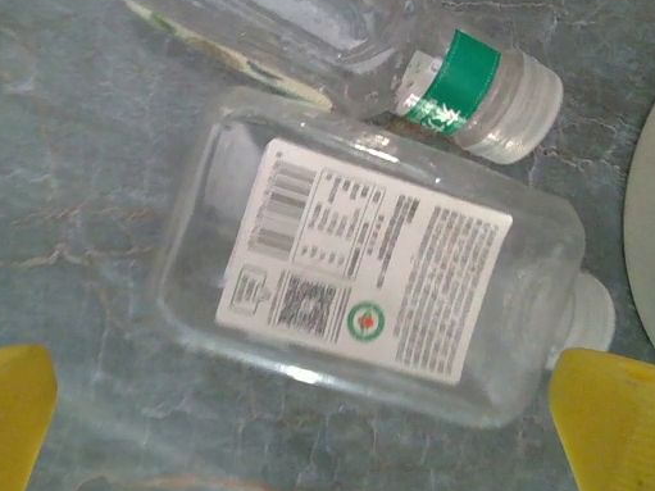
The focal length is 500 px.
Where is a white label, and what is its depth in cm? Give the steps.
Location: (374, 276)
Edges: (239, 228), (479, 307)
Apparent size = √((479 − 239)² + (307 − 228)²) = 253 px
Real size ≈ 8.4 cm
Depth = focal length × real size ÷ apparent size = 500 × 8.4 ÷ 253 = 16.6 cm
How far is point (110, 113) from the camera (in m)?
0.20
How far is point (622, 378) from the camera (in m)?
0.08
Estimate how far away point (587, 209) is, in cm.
22.7
